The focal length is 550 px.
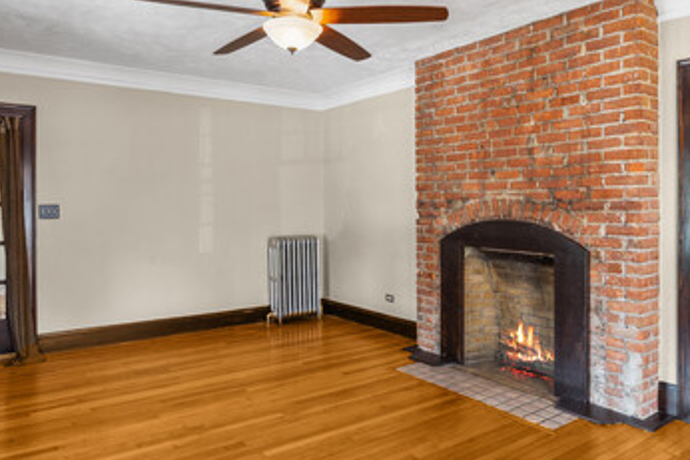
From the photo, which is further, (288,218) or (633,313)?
(288,218)

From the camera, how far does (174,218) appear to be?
5.46m

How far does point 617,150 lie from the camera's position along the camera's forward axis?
3.30 meters

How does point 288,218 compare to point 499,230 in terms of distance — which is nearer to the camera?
point 499,230

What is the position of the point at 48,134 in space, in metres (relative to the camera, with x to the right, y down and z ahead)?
(-2.61, -0.86, 4.75)

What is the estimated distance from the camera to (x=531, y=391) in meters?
3.87

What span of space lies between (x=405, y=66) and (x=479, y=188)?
58.1 inches

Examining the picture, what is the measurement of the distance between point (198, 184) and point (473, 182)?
2832mm

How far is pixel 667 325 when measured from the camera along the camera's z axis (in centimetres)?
342

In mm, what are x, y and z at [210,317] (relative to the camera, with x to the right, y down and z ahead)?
(-1383, 870, 5709)

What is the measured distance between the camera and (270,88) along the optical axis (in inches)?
229

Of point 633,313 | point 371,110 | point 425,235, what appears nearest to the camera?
point 633,313

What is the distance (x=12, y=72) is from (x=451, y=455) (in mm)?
4493

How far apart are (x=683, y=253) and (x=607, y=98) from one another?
3.34 feet

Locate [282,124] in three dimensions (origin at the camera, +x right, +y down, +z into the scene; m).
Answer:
(-0.71, -1.20, 6.08)

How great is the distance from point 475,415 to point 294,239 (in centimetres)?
296

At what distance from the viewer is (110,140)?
5065 millimetres

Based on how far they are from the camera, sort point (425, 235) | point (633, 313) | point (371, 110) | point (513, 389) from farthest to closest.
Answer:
point (371, 110), point (425, 235), point (513, 389), point (633, 313)

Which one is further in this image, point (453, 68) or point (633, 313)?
point (453, 68)

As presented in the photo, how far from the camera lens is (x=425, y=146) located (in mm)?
4682

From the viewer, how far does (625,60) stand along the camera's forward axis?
10.6 ft

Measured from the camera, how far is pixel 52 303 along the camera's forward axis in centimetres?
484

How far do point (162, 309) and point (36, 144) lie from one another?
1902 mm
